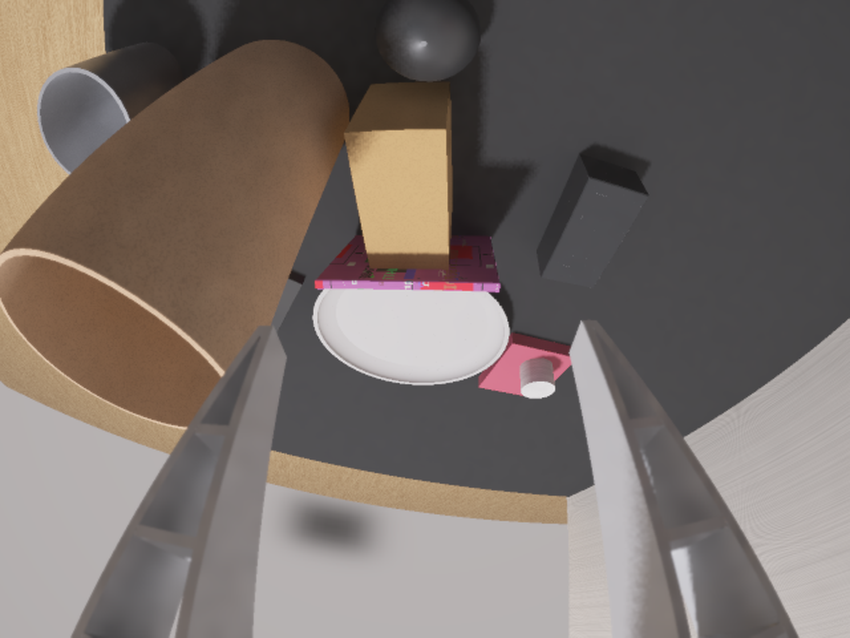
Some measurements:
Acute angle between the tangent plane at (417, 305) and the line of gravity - 90 deg
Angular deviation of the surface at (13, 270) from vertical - 0 deg
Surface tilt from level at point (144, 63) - 80 deg
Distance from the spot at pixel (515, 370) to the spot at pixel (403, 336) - 13.2 centimeters
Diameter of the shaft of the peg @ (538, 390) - 3.7 centimeters
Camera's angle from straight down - 51 deg
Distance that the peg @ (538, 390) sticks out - 3.0 centimeters
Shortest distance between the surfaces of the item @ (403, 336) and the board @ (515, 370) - 0.6 centimeters
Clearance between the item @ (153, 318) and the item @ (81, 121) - 0.5 centimeters
